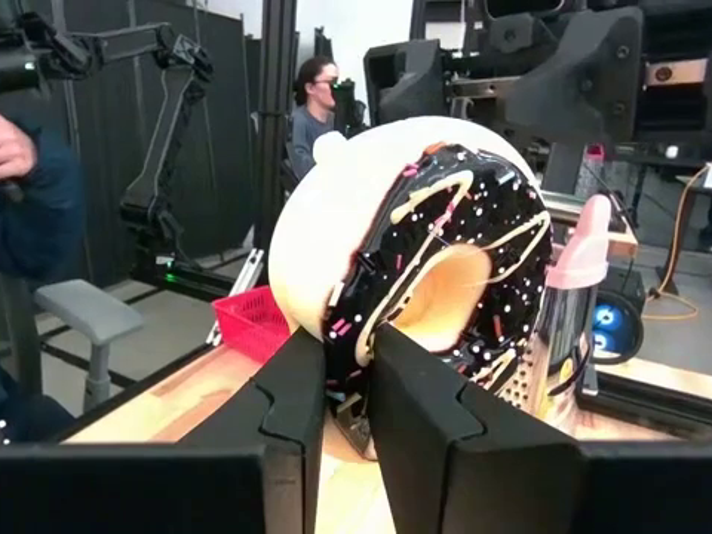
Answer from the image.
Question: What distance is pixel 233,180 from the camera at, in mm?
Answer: 3468 mm.

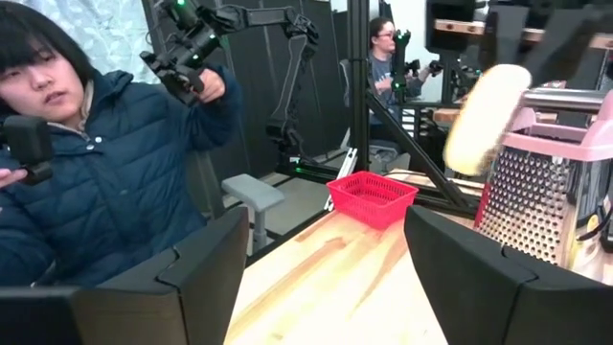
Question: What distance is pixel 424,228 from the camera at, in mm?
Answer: 93 mm.

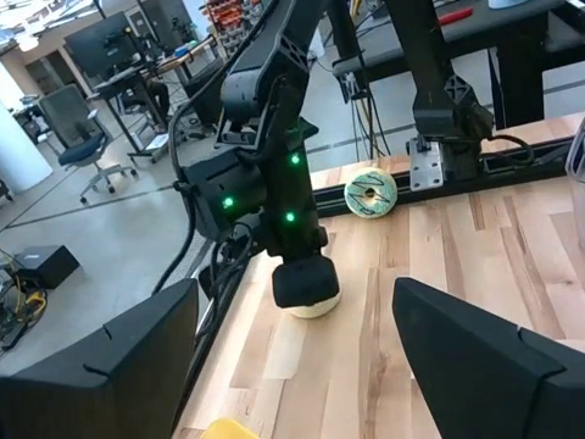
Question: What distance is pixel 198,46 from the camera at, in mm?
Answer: 5110 mm.

